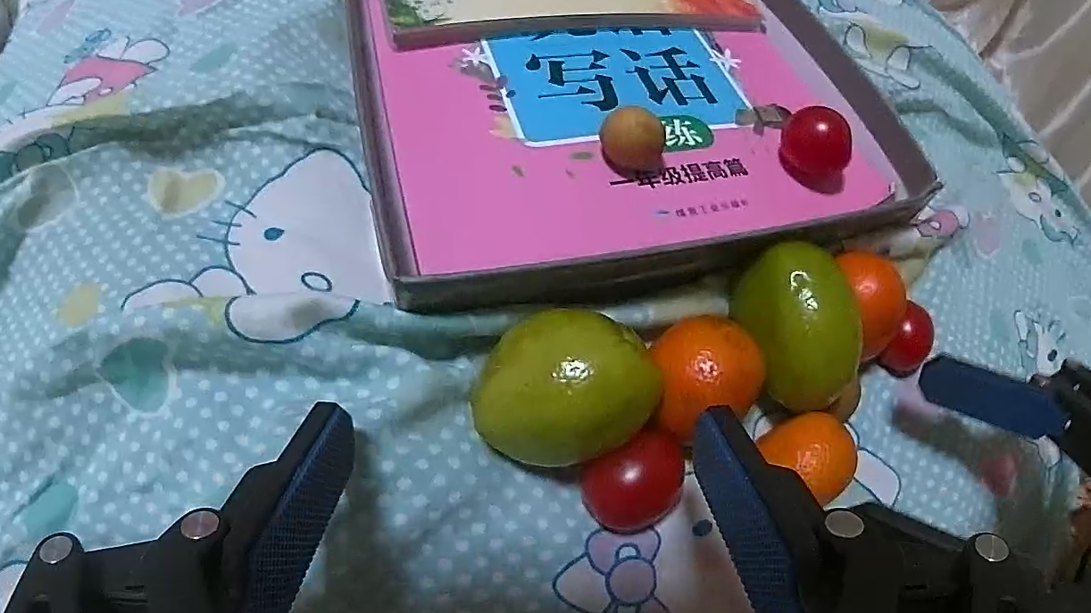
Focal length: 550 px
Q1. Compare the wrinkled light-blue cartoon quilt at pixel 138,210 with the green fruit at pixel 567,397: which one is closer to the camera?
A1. The green fruit is in front.

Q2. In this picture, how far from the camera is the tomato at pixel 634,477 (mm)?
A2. Around 139 mm.

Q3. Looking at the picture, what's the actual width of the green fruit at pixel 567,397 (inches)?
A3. Maybe 1.7 in.

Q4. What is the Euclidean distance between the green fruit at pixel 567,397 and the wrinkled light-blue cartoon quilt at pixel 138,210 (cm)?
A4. Just about 16.6 cm.

